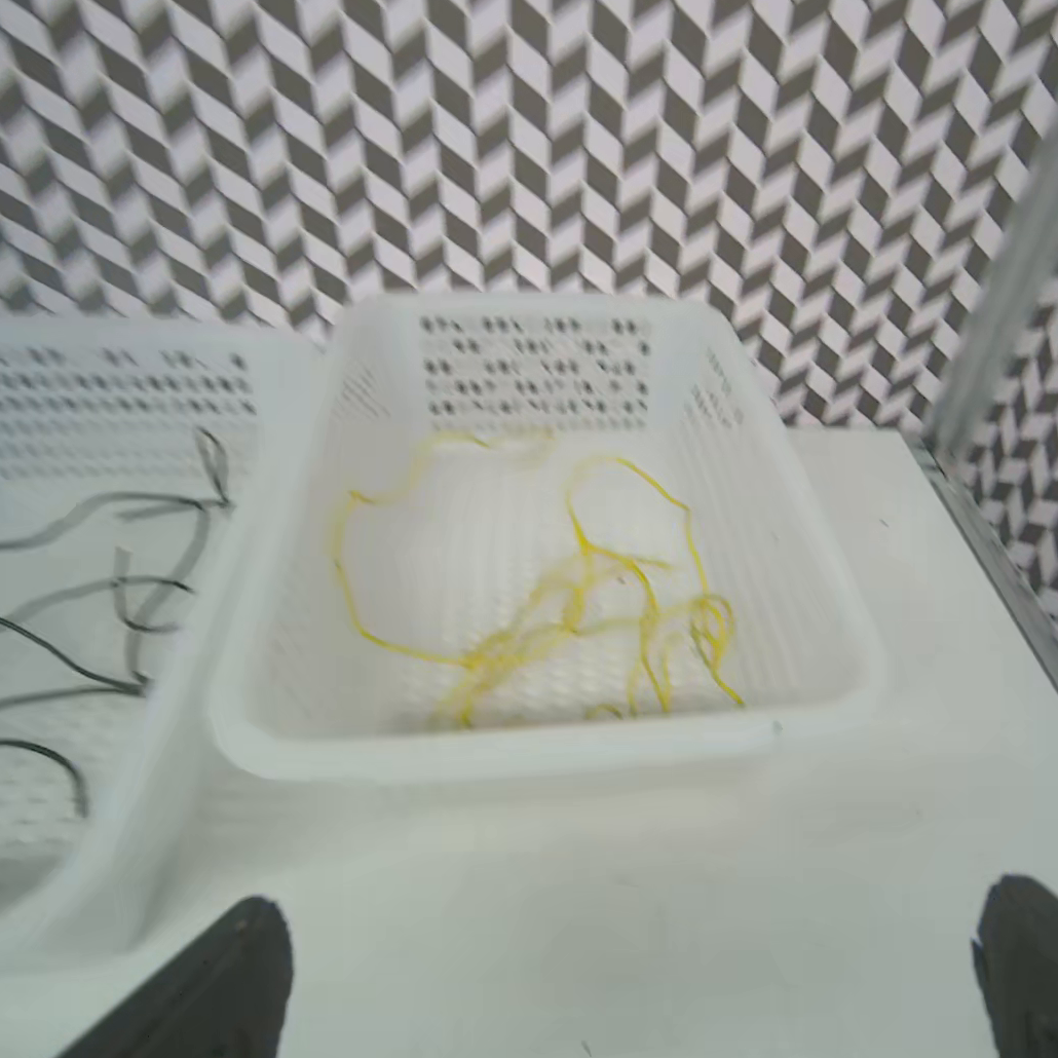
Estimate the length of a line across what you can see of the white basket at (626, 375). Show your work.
True size ≈ 26.7 cm
Edge pixels: (258, 543), (824, 525)
Apparent size = sqrt((824 - 258)^2 + (543 - 525)^2) = 566 px
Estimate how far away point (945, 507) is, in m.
0.54
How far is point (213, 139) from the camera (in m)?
0.44
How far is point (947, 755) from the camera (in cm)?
38.1
